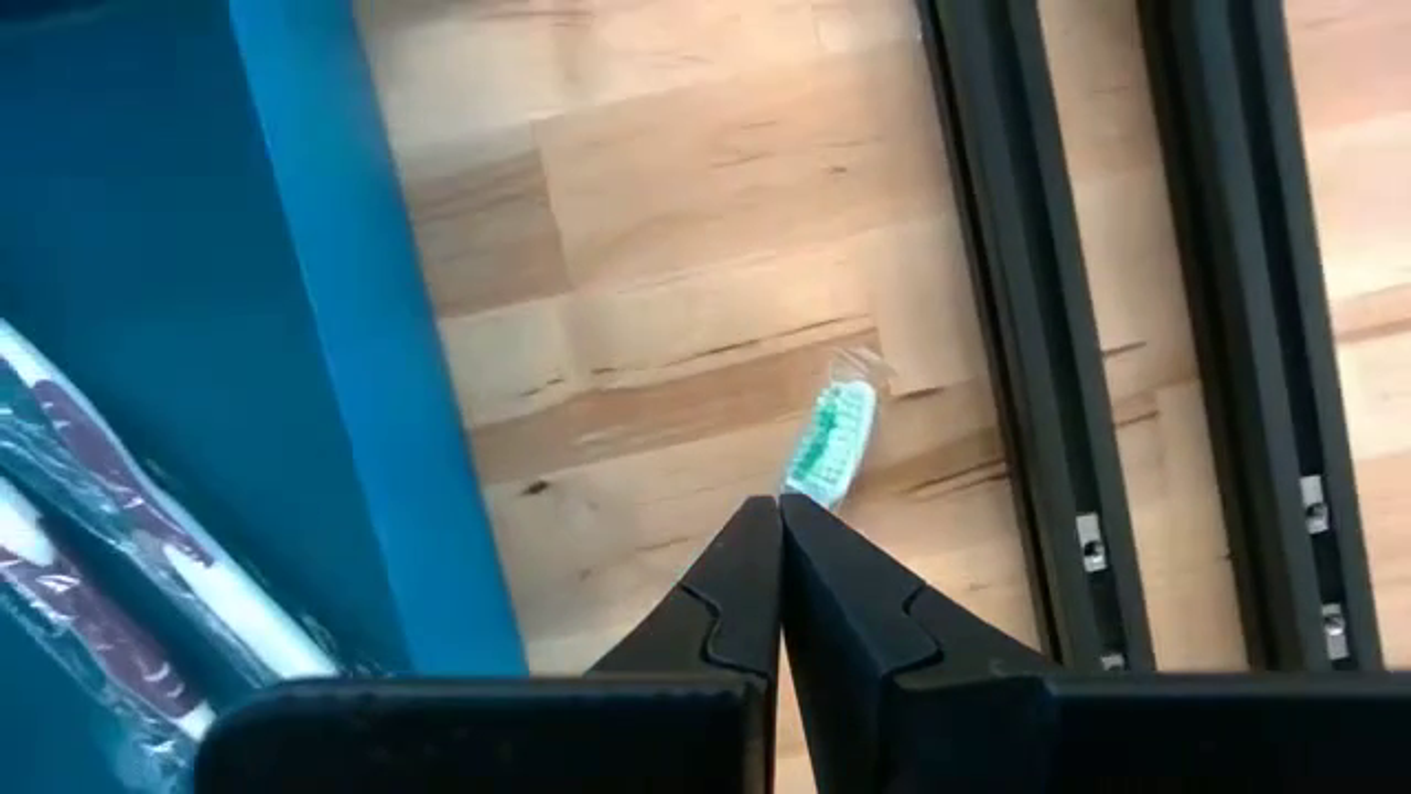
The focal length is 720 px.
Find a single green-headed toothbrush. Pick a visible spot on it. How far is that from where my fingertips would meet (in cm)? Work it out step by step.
Where the fingertips would meet: pixel (788, 518), depth ≈ 10.9 cm
Single green-headed toothbrush: pixel (832, 437), depth ≈ 16.9 cm
Ahead = object depth - fingertip depth = 16.9 - 10.9 = 6.0 cm
Right of the fingertips ≈ 1.6 cm
Down from the fingertips ≈ -0.9 cm
Total distance = √(ahead² + right² + down²) = √(6.0² + 1.6² + (-0.9)²) = 6.3 cm
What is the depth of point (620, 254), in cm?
17.8
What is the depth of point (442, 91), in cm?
17.4
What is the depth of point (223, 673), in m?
0.176
